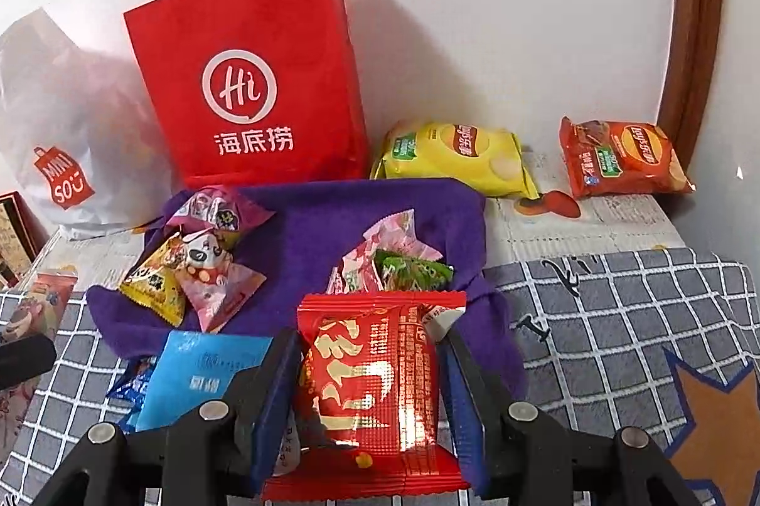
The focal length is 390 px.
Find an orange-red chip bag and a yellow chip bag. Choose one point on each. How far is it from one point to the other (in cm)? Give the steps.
Orange-red chip bag: at (622, 158), depth: about 40.6 cm
Yellow chip bag: at (455, 154), depth: about 42.7 cm
Gap across the image: about 22.1 cm
Depth gap = 42.7 - 40.6 = 2.1 cm
Distance = sqrt(gap across the image^2 + depth gap^2) = sqrt(22.1^2 + 2.1^2) = 22.2 cm
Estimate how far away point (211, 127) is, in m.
0.392
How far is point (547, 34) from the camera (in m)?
0.408
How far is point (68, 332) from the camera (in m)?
0.324
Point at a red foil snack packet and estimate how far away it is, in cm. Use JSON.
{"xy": [371, 377], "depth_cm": 9.5}
